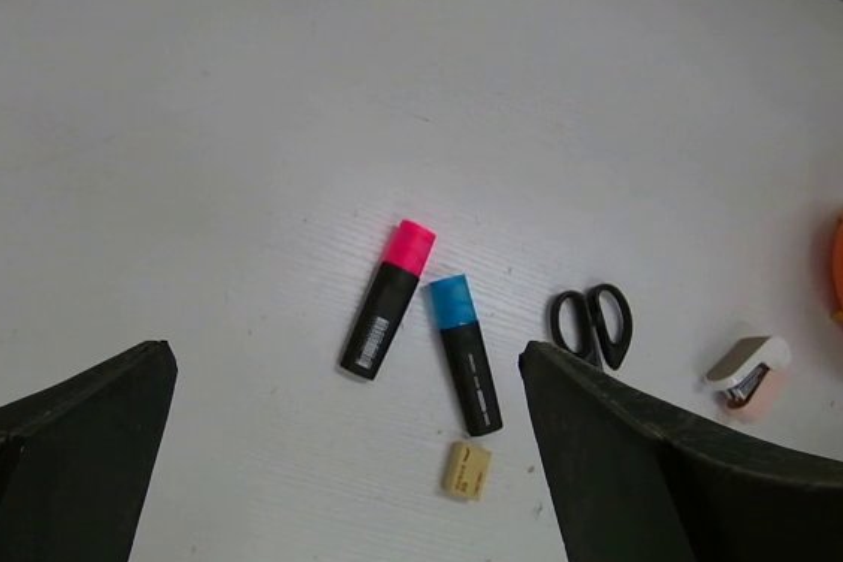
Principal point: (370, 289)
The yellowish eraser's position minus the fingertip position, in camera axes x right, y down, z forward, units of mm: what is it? [66, 98, 217]
